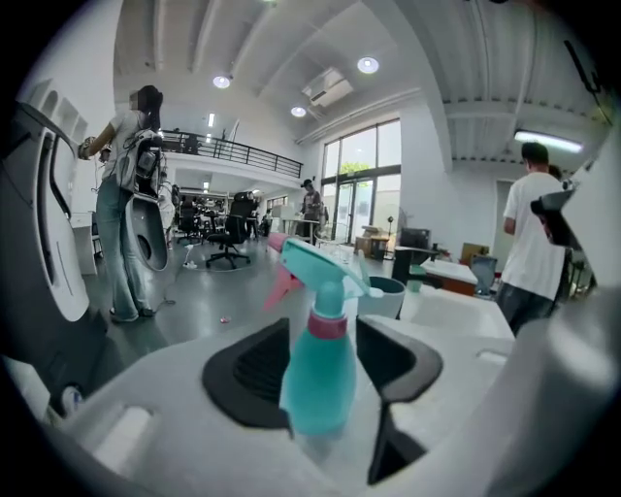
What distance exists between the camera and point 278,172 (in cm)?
532.7

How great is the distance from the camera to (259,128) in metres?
4.608

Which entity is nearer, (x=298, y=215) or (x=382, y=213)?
(x=298, y=215)

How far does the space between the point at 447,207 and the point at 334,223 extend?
3.511 meters

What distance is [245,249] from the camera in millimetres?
2897

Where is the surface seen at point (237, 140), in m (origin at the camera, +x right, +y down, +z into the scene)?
(-2.916, -3.960, 4.348)

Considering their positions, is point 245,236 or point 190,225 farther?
point 190,225

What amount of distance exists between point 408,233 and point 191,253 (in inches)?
164.67

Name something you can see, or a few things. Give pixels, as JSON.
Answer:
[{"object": "teal spray bottle", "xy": [319, 374]}]

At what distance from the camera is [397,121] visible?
10.996 feet

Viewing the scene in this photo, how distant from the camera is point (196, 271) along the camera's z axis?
148.5 centimetres

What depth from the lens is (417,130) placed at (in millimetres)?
2739

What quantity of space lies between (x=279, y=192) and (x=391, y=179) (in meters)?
5.027

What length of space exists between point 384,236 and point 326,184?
121.22 inches

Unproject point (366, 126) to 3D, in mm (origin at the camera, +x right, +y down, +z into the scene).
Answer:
(1701, -4070, 3995)

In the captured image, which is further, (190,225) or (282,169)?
(282,169)

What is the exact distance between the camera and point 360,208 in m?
4.628

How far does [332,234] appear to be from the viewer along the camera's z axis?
208.26 inches
